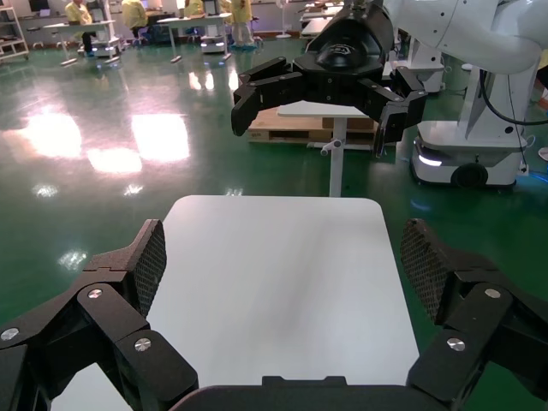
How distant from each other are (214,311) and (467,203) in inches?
68.45

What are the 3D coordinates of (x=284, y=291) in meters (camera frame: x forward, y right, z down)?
(0.712, 0.019, 0.164)

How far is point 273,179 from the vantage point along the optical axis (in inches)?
99.39

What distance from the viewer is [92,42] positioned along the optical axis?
206.48 inches

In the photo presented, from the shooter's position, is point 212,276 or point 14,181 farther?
point 14,181

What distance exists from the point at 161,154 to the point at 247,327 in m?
2.373

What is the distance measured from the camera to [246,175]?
8.322 ft

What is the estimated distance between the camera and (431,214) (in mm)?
1884

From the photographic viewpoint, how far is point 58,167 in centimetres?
256.9

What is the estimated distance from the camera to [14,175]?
2465 mm

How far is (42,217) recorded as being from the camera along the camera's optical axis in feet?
6.835

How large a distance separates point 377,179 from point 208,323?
1734mm

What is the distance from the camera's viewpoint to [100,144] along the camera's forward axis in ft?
9.505

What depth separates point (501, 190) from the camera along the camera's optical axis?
2.105 meters

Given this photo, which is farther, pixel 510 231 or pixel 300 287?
pixel 510 231

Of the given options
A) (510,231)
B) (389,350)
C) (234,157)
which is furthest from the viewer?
(234,157)

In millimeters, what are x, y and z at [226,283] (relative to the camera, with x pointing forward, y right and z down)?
(715, -93, 152)

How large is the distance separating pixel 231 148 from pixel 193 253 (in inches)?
85.85

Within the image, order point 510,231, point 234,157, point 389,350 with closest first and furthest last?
point 389,350 < point 510,231 < point 234,157

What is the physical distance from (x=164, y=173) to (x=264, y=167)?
0.696m

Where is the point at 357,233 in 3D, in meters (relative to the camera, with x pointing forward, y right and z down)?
(0.891, 0.195, 0.066)

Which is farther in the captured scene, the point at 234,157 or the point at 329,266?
the point at 234,157

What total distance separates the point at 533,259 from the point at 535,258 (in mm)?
12
